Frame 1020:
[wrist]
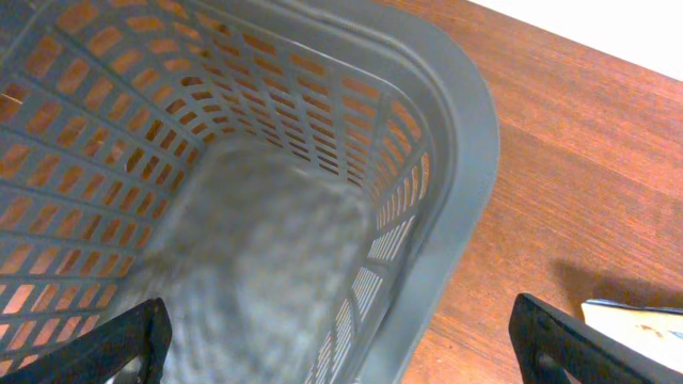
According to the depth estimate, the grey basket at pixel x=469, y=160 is 5.6 inches from the camera.
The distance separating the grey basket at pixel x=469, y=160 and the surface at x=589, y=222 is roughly 14.2 inches.
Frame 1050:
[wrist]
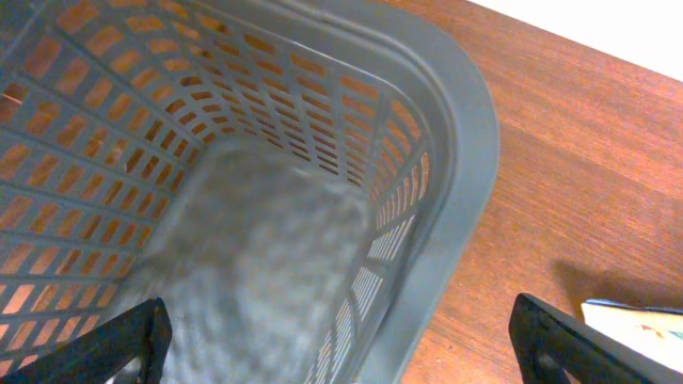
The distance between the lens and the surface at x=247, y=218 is 15.9 inches.
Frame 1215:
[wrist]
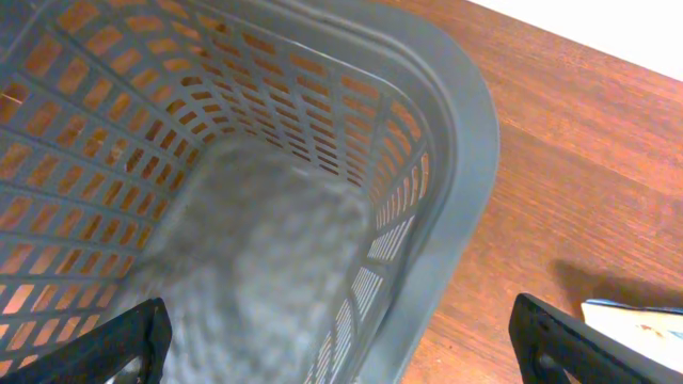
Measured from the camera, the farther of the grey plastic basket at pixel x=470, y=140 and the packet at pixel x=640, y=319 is the packet.
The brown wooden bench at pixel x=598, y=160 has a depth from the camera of 16.6 inches.
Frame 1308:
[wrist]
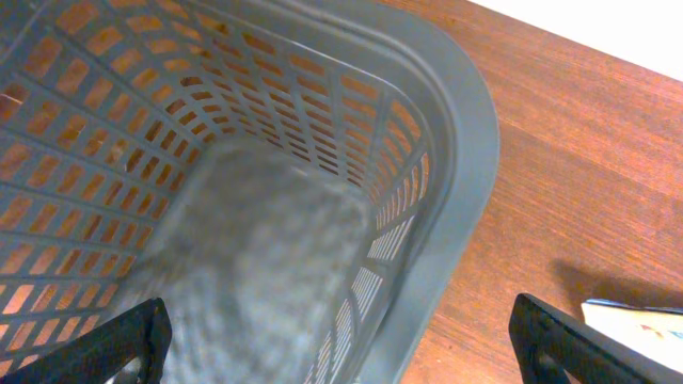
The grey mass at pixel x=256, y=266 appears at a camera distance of 15.4 inches.
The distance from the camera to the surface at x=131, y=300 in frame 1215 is 15.5 inches.
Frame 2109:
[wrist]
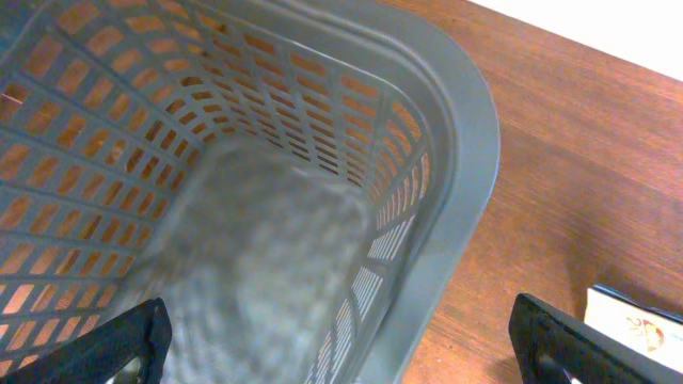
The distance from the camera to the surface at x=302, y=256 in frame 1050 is 15.4 inches.
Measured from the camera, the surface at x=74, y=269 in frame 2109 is 12.7 inches away.
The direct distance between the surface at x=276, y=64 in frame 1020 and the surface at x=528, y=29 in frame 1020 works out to 16.1 inches.
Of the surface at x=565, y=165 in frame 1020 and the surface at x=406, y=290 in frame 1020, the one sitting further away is the surface at x=565, y=165 in frame 1020.
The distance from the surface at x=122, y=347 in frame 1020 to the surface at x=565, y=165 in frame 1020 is 18.8 inches.
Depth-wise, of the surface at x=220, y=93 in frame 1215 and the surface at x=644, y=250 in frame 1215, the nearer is the surface at x=220, y=93 in frame 1215.
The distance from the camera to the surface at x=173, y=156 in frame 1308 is 14.7 inches.
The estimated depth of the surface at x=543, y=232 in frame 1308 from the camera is 16.1 inches.
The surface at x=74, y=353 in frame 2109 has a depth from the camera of 2.7 inches.
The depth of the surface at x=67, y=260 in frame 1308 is 12.4 inches.
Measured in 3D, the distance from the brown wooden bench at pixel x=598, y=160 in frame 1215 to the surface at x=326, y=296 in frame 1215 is 14.5 inches.
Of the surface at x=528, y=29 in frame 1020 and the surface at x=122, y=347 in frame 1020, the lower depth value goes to the surface at x=122, y=347 in frame 1020.
